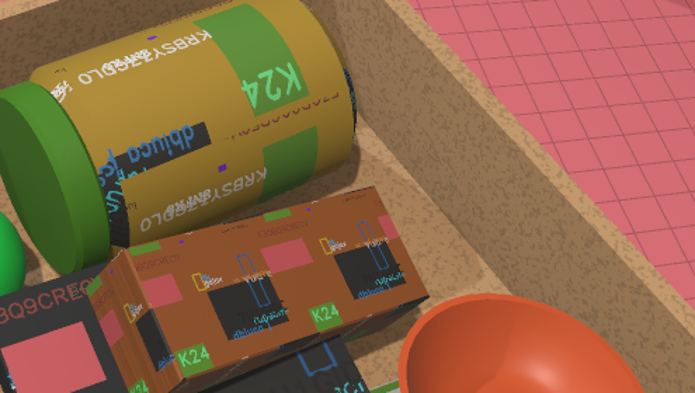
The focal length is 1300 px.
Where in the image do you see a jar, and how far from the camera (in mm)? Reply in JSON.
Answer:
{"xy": [173, 128], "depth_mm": 489}

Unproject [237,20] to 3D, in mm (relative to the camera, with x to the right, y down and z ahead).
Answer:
(-44, -71, 522)

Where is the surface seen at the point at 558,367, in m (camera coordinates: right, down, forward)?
(0.081, 0.065, 0.500)

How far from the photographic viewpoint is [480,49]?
2.172 feet

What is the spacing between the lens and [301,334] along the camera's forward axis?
45.8 cm

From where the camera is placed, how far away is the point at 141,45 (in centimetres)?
50.6

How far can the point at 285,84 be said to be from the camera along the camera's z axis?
0.513 metres

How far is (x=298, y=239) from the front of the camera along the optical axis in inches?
18.80

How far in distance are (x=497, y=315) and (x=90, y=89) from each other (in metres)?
0.177

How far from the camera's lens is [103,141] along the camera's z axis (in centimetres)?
47.6

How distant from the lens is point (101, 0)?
54.4 centimetres

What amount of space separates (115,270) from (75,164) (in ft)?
0.173

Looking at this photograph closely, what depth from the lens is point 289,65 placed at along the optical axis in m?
0.516

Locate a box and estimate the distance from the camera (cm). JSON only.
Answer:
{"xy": [252, 294], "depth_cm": 45.5}
